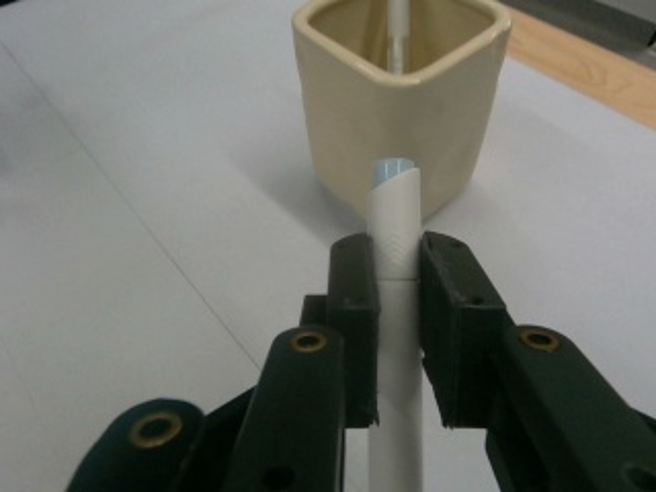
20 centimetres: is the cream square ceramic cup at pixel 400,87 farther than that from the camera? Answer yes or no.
No.
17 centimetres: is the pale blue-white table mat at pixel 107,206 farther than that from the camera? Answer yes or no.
Yes.
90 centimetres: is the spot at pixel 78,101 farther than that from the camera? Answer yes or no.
No.
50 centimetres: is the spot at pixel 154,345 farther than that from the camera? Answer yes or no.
No.
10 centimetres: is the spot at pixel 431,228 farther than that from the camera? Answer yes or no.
Yes.
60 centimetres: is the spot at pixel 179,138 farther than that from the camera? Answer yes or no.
No.
